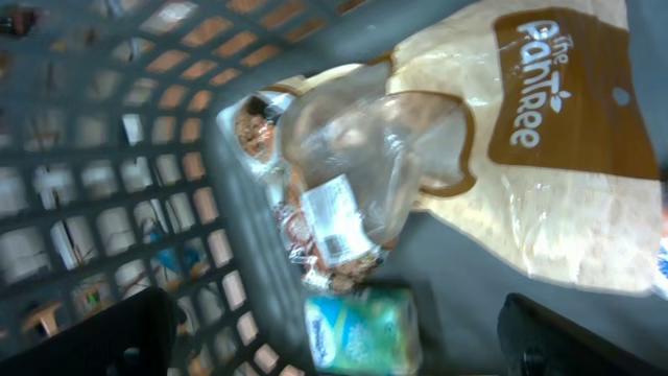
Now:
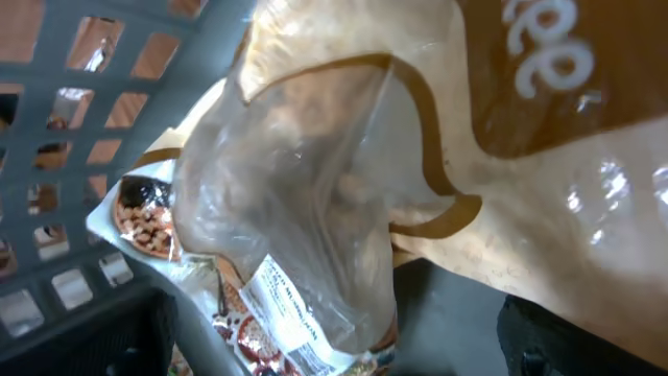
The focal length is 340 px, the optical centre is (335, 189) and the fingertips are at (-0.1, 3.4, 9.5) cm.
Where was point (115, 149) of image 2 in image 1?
[231, 77]
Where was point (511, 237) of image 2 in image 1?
[481, 204]
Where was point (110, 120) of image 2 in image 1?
[248, 58]
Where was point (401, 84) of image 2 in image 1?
[462, 116]
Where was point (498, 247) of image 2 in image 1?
[473, 208]
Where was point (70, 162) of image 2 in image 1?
[204, 75]
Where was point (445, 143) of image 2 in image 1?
[473, 150]
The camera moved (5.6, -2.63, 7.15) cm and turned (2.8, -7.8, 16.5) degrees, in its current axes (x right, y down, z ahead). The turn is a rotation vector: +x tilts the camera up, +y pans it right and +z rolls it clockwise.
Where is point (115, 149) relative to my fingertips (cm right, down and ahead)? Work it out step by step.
In image 1: (231, 77)
Lens distortion: small
With the camera's turn undone = (231, 77) rotated by (-2.8, 7.8, -16.5) degrees = (257, 125)
Parallax in x = 257 − 115 = 142 px
Pixels from centre = 257 − 335 = -78 px
Depth = (focal length × move right − pixels from centre × move ahead) ÷ parallax = (340 × 5.6 − (-78) × 7.15) ÷ 142 = (1904 − (-557.7)) ÷ 142 = 2461.7 ÷ 142 = 17.3 cm
Right of the camera = (x − centre x) × depth ÷ focal length = (115 − 335) × 17.3 ÷ 340 = -11.2 cm
Down from the camera = (y − centre y) × depth ÷ focal length = (149 − 189) × 17.3 ÷ 340 = -2.0 cm
Offset = (right, down, depth) − fingertips = (-11.2, -2.0, 17.3) − (-0.1, 3.4, 9.5) = (-11.1, -5.4, 7.8) cm
If I closed now, would that point be between the fingertips? no
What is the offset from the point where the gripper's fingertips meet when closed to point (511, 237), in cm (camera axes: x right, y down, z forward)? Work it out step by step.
In image 1: (481, 204)
Lens distortion: small
With the camera's turn undone = (481, 204) rotated by (-2.8, 7.8, -16.5) degrees = (540, 170)
Parallax in y = 170 − 237 = -67 px
Pixels from centre = 170 − 189 = -19 px
Depth = (focal length × move down − pixels from centre × move ahead) ÷ parallax = (340 × (-2.63) − (-19) × 7.15) ÷ (-67) = (-894.2 − (-135.85)) ÷ (-67) = -758.35 ÷ (-67) = 11.3 cm
Right of the camera = (x − centre x) × depth ÷ focal length = (511 − 335) × 11.3 ÷ 340 = 5.8 cm
Down from the camera = (y − centre y) × depth ÷ focal length = (237 − 189) × 11.3 ÷ 340 = 1.6 cm
Offset = (right, down, depth) − fingertips = (5.8, 1.6, 11.3) − (-0.1, 3.4, 9.5) = (5.9, -1.8, 1.8) cm
If I closed now, would that point be between the fingertips? no
